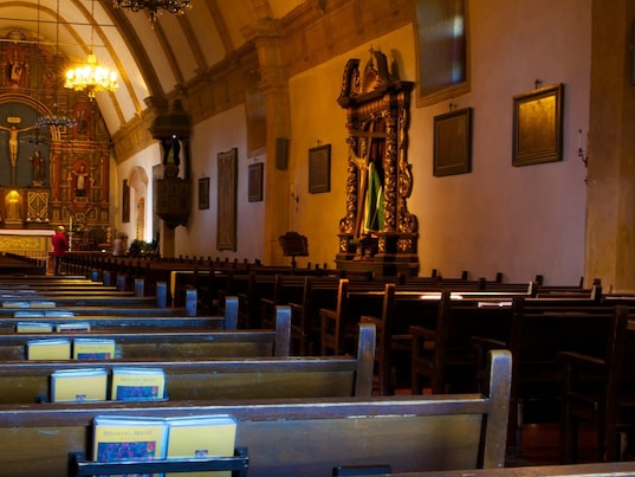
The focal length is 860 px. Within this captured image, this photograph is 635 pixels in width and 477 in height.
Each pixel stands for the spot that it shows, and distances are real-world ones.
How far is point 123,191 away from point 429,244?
21645mm

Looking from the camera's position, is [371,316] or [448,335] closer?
[448,335]

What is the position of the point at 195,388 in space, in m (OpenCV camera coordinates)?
(-0.35, 0.43, 2.44)

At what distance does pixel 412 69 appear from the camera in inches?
455

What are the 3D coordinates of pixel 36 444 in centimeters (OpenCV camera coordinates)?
(-55, 40, 165)

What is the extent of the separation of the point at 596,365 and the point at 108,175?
29984mm

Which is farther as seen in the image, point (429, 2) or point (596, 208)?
point (429, 2)

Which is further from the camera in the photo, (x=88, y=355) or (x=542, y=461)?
(x=542, y=461)

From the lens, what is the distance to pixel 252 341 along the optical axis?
3305mm

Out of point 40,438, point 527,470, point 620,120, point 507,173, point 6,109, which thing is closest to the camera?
point 527,470

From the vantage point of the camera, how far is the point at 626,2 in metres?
7.53

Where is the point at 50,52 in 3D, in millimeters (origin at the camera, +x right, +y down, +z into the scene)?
(-9897, -6876, 31155)

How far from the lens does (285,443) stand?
185 cm

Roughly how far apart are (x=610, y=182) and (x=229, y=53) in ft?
38.0

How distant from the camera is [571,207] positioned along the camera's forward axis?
27.9 ft

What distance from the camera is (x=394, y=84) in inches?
454

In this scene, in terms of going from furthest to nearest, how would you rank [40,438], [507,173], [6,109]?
[6,109] → [507,173] → [40,438]

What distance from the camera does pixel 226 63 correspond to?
1834 centimetres

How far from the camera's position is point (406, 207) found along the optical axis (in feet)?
38.5

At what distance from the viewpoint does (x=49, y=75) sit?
102ft

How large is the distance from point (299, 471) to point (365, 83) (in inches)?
426

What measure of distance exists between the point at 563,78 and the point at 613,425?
5.58 meters

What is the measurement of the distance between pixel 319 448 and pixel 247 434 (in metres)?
0.17
